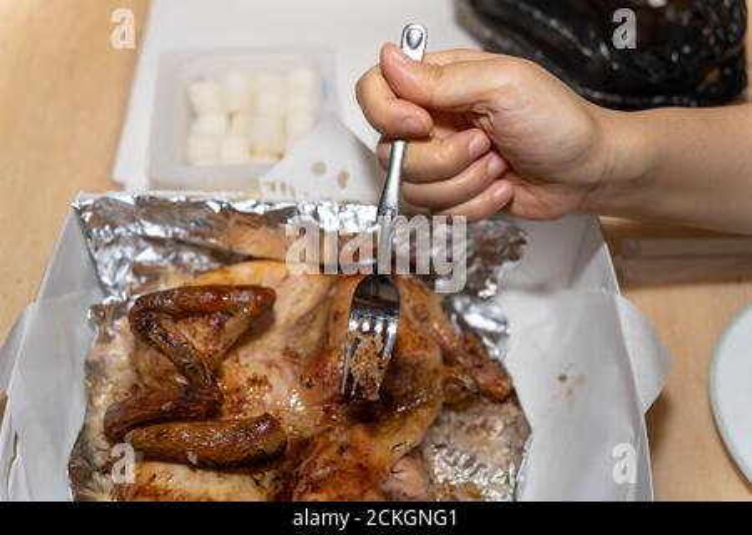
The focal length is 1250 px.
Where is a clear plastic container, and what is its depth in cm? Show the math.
Pixel: (181, 112)
Endpoints: (149, 164), (316, 49)
Span in the image = √((316 - 149)² + (164 - 49)²) = 203 px
Actual span ≈ 12.4 cm
Distance from the camera = focal length × actual span / span in the image = 1250 × 12.4 / 203 = 76.4 cm
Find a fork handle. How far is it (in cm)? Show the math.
Pixel: (398, 149)
Endpoints: (380, 264), (416, 24)
Span in the image = √((416 - 380)² + (264 - 24)²) = 243 px
Actual span ≈ 11.3 cm
Distance from the camera = focal length × actual span / span in the image = 1250 × 11.3 / 243 = 58.1 cm
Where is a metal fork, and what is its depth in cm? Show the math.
Pixel: (381, 285)
Endpoints: (355, 395), (415, 24)
Span in the image = √((415 - 355)² + (395 - 24)²) = 376 px
Actual span ≈ 18.2 cm
Distance from the camera = focal length × actual span / span in the image = 1250 × 18.2 / 376 = 60.5 cm
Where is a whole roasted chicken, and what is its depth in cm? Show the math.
Pixel: (276, 392)
Endpoints: (92, 398), (510, 385)
Span in the image = √((510 - 92)² + (398 - 385)²) = 418 px
Actual span ≈ 20.5 cm
Distance from the camera = focal length × actual span / span in the image = 1250 × 20.5 / 418 = 61.3 cm
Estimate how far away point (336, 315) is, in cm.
62.5
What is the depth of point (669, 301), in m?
0.710
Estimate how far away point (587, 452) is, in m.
0.636
